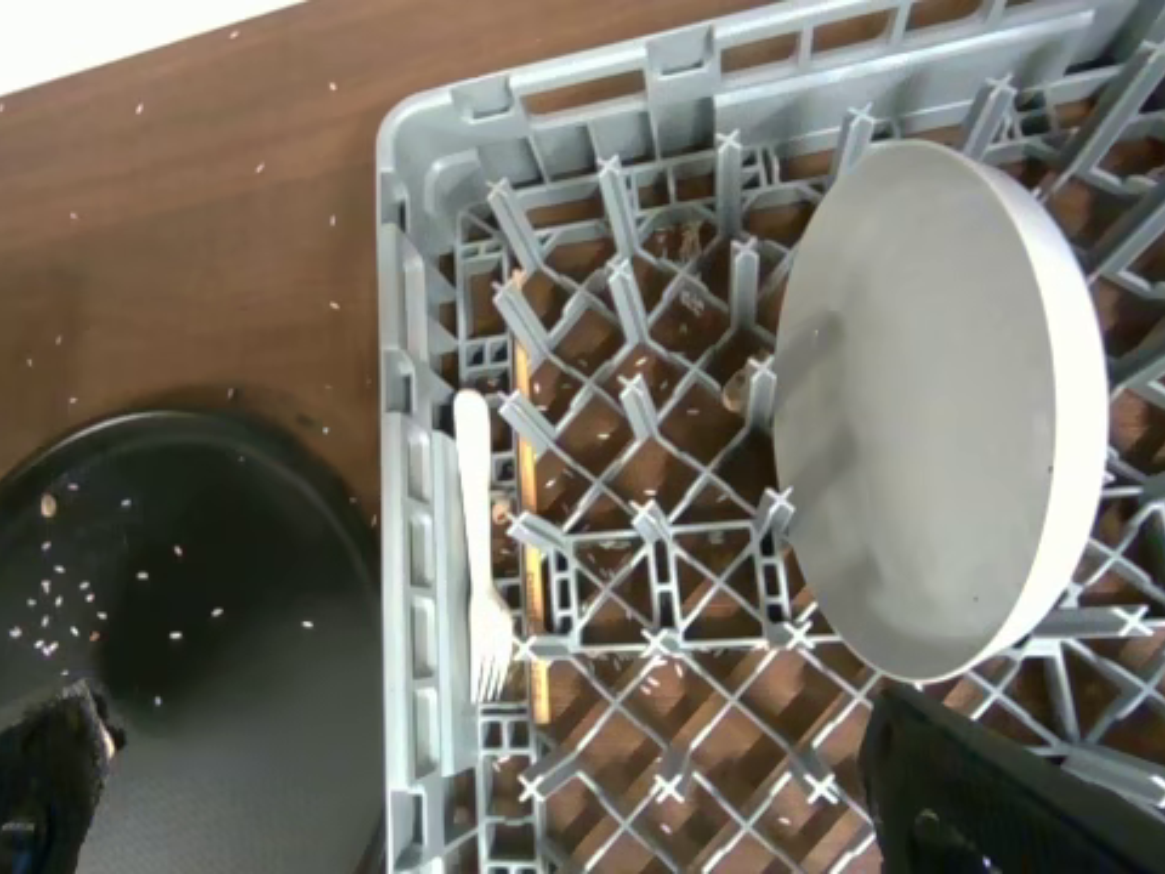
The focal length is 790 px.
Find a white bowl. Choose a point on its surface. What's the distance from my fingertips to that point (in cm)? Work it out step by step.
Where the fingertips would meet: pixel (469, 723), depth ≈ 9.5 cm
White bowl: pixel (940, 362), depth ≈ 25.2 cm
Ahead = object depth - fingertip depth = 25.2 - 9.5 = 15.7 cm
Right of the fingertips ≈ 15.1 cm
Down from the fingertips ≈ -5.8 cm
Distance = √(ahead² + right² + down²) = √(15.7² + 15.1² + (-5.8)²) = 22.5 cm
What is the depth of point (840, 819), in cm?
34.8
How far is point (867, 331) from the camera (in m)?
0.29
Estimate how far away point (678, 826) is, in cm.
36.6
